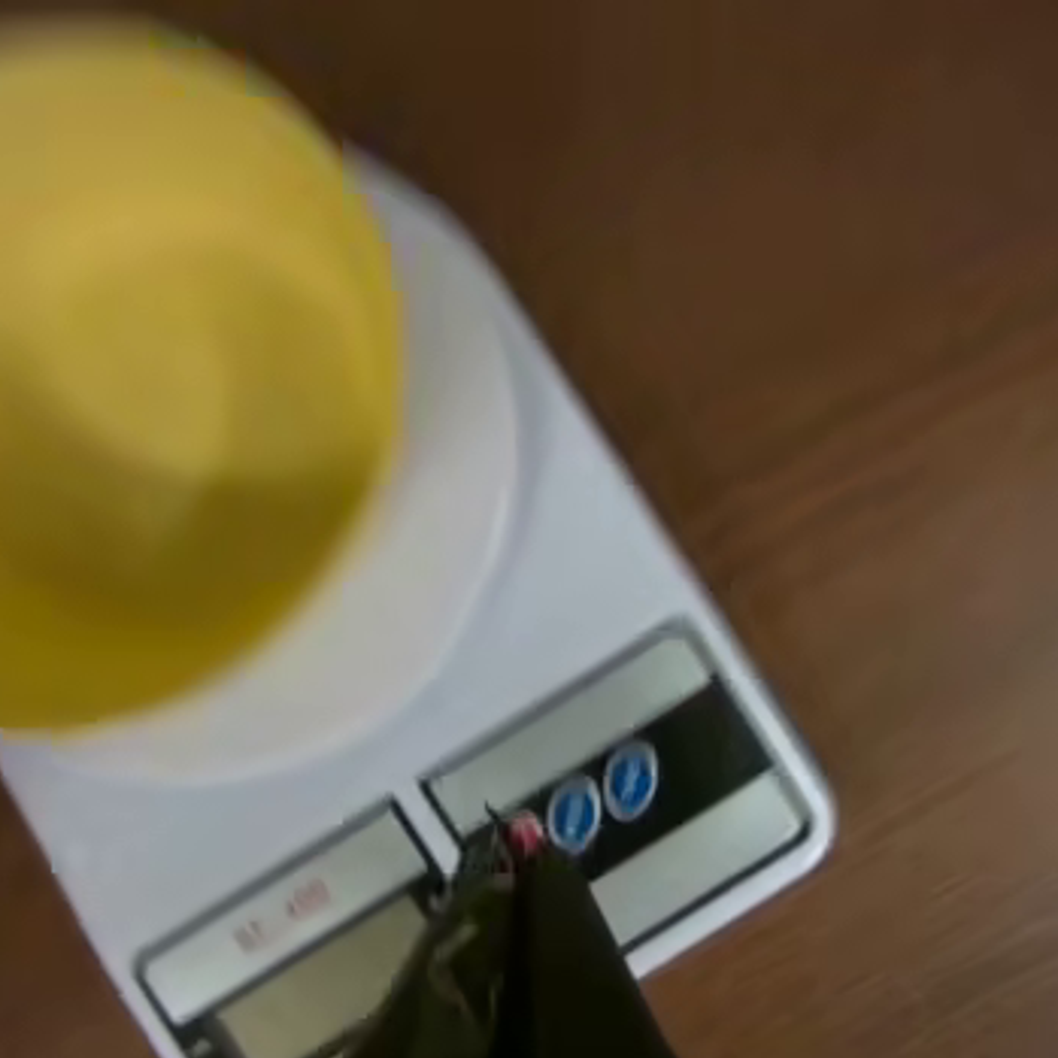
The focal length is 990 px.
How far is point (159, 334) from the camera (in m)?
0.209
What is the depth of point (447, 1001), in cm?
6.4
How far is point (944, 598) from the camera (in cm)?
23.4
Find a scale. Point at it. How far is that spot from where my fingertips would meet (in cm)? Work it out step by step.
Where the fingertips would meet: pixel (528, 895), depth: about 9.5 cm
Scale: pixel (613, 650), depth: about 21.5 cm
Forward = object depth - fingertip depth = 21.5 - 9.5 = 12.0 cm
Right of the fingertips: about 1.7 cm
Down from the fingertips: about -1.1 cm
Total distance = sqrt(forward^2 + right^2 + down^2) = sqrt(12.0^2 + 1.7^2 + (-1.1)^2) = 12.2 cm
